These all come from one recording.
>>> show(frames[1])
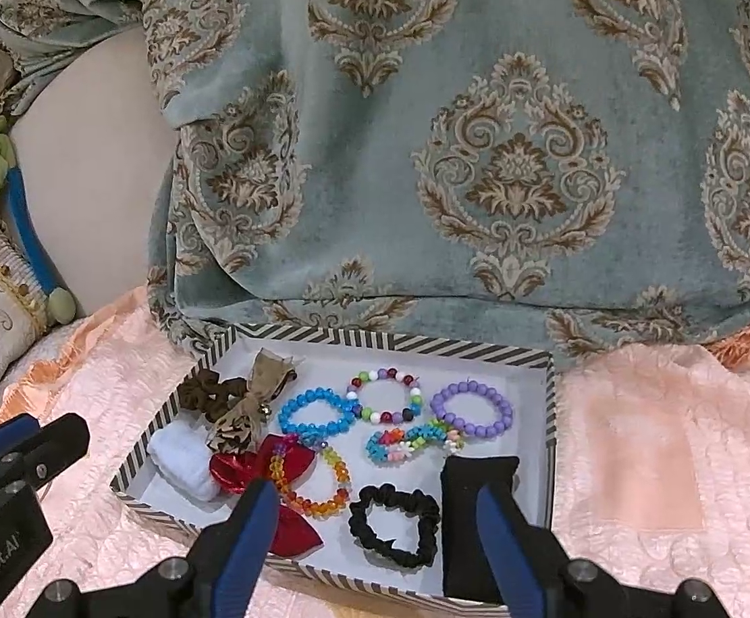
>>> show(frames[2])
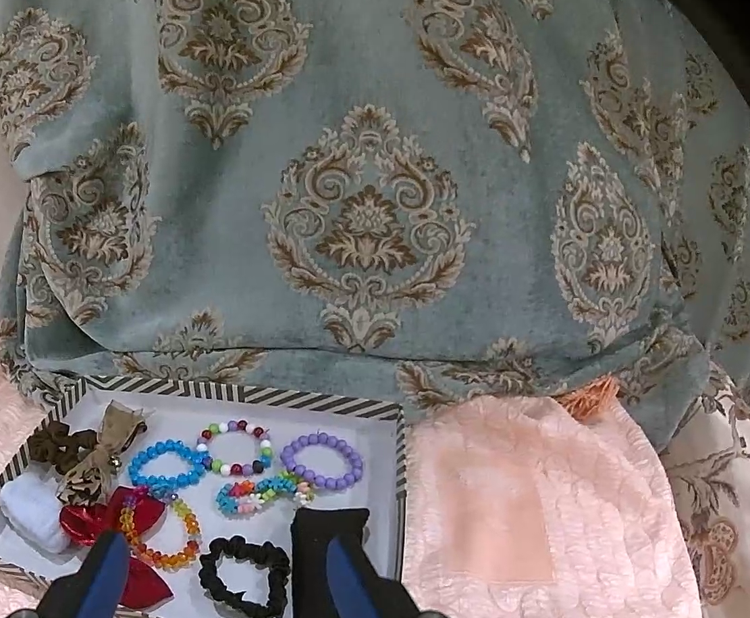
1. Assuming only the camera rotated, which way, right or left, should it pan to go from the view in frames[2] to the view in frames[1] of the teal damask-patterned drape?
left
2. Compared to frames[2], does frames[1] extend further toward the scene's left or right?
left
